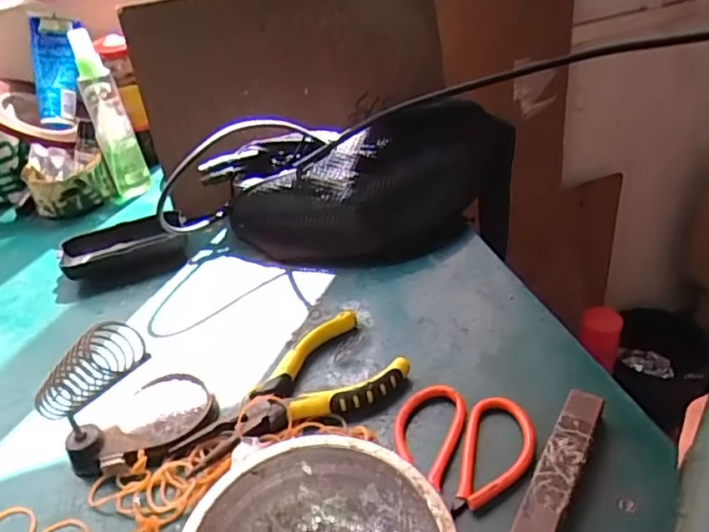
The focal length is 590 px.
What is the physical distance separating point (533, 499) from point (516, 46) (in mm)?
904

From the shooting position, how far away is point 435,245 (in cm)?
51.5

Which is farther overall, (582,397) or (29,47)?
(29,47)

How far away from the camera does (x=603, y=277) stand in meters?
1.12

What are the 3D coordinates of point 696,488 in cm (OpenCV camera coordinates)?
(11.8, 7.6, 20.2)

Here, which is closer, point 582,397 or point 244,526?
point 244,526

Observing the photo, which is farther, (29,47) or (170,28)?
(29,47)

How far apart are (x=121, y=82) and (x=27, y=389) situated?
1.091ft

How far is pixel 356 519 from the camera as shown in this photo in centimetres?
31.2

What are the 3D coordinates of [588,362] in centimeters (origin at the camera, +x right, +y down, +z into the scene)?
(15.3, 6.3, 38.5)

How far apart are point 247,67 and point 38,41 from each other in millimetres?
257

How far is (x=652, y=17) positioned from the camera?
75.8cm

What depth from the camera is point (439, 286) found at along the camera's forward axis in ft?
1.53

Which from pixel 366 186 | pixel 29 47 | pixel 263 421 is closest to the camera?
pixel 263 421

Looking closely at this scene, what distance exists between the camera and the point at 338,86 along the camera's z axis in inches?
22.29

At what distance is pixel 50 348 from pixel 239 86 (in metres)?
0.28

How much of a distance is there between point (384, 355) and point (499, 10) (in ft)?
2.21

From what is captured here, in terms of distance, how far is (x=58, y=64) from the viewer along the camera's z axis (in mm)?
623

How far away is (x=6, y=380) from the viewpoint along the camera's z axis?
0.43 metres

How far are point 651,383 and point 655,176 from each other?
0.37 m

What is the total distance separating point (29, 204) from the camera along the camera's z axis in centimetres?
61.7

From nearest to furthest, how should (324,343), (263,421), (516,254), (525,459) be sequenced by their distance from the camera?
(525,459) → (263,421) → (324,343) → (516,254)

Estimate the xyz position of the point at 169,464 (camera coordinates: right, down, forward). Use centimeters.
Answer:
(-11.2, 12.0, 35.5)
